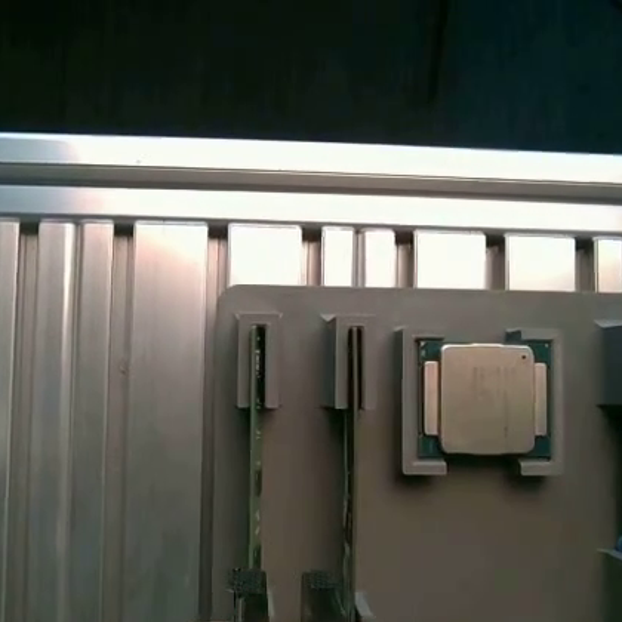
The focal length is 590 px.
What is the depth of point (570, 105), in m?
1.137
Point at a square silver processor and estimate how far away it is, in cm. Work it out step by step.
Pixel: (486, 381)
Endpoints: (487, 345), (487, 455)
Size in the image = 455 − 345 = 110 px
Actual size ≈ 4.3 cm
Depth = focal length × actual size ÷ size in the image = 590 × 4.3 ÷ 110 = 23.1 cm
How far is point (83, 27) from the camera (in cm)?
110.2
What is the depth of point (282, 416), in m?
0.238
